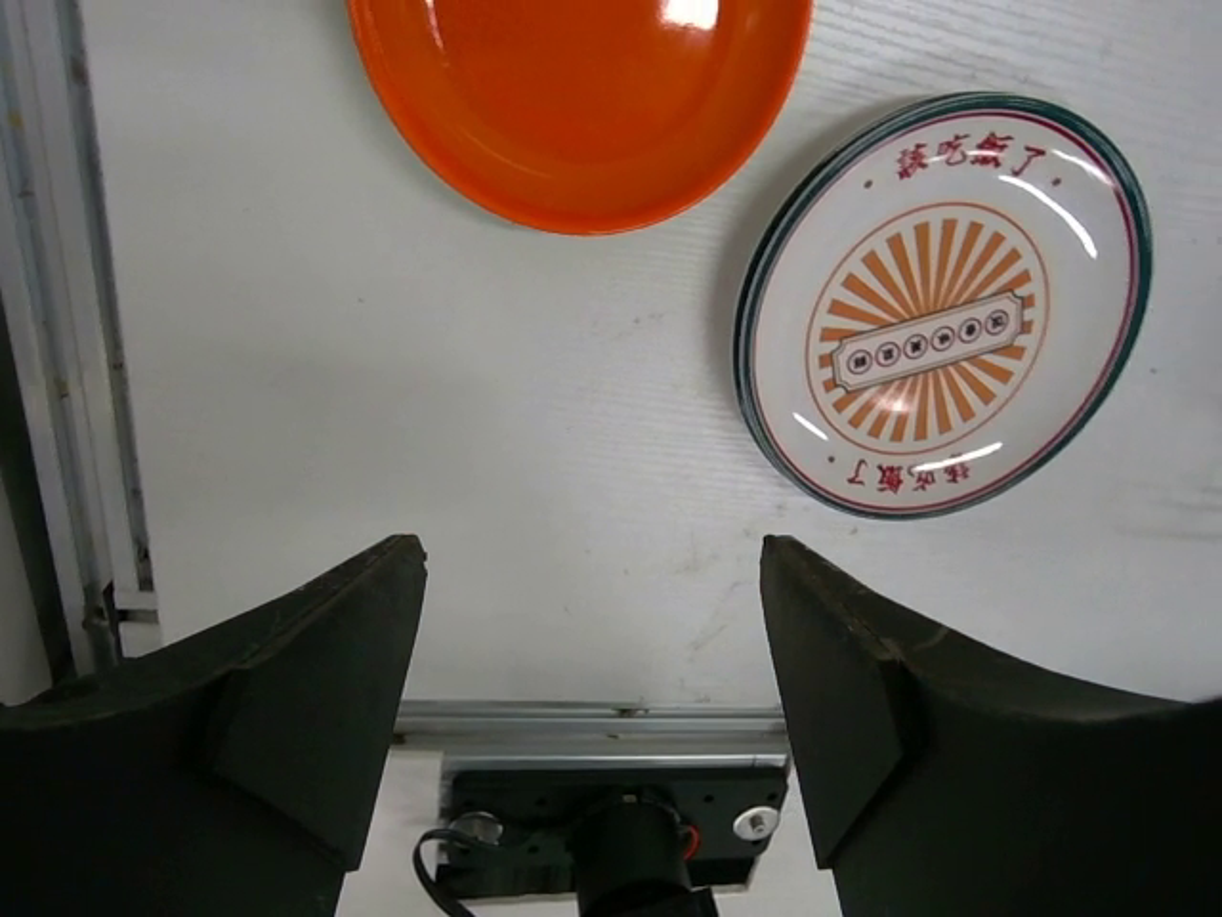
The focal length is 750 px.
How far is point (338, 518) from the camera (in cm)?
33.1
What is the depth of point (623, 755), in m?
0.424
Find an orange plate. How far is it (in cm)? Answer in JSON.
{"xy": [579, 115], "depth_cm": 26.4}
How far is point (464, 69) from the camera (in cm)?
25.2
